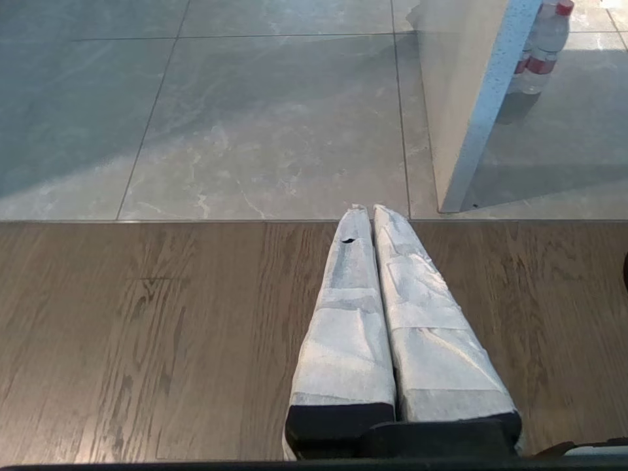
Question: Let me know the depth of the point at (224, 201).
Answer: 91.7 cm.

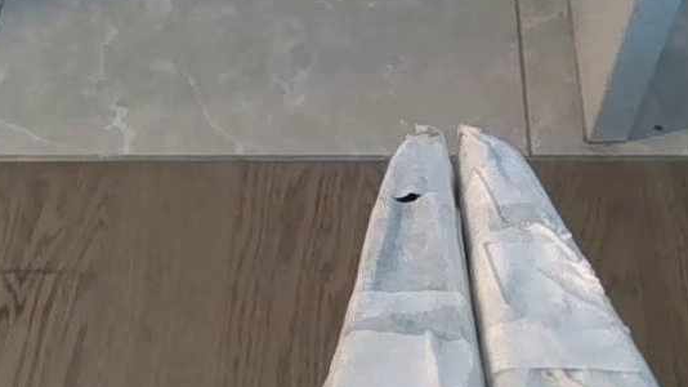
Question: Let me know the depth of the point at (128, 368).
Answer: 77.0 cm.

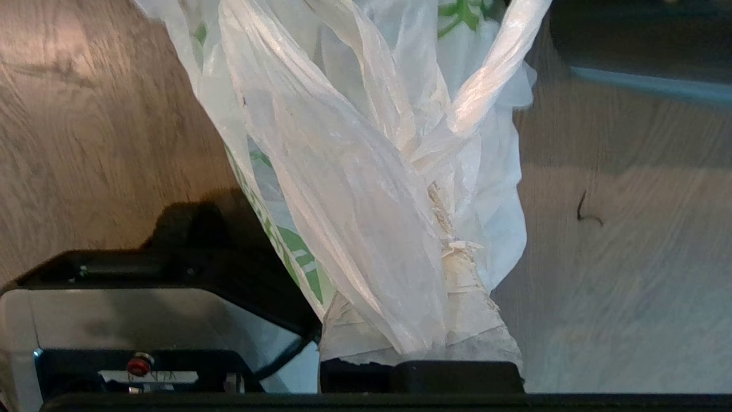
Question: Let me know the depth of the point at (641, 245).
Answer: 62.7 cm.

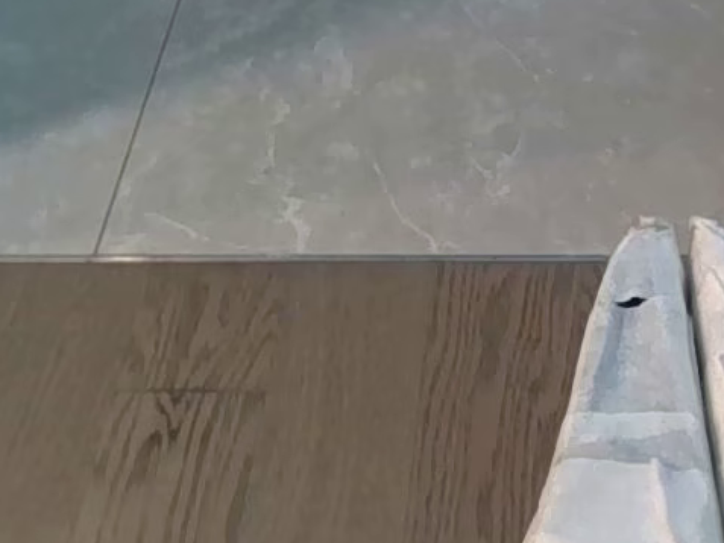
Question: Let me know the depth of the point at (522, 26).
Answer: 102.8 cm.

